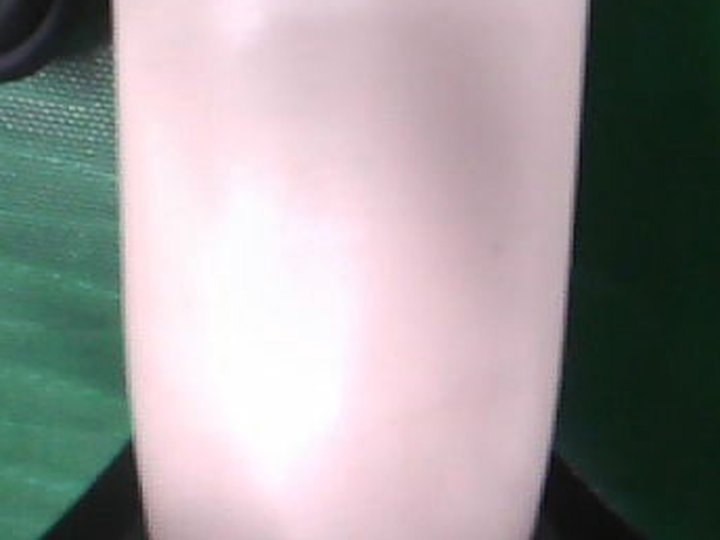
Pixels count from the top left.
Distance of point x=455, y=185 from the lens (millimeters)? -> 86 millimeters
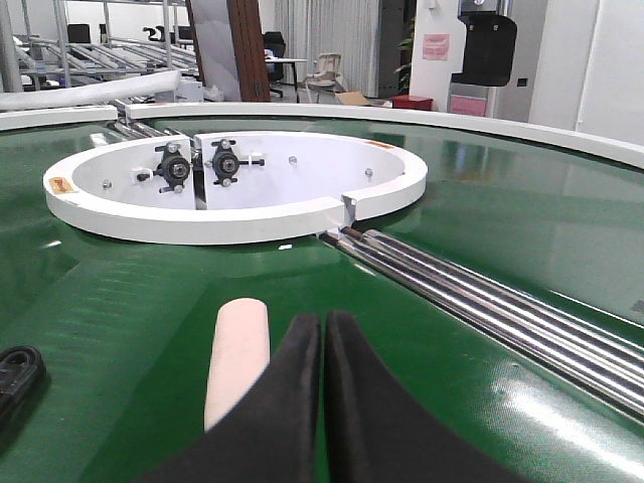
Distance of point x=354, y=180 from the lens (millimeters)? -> 1095 millimeters
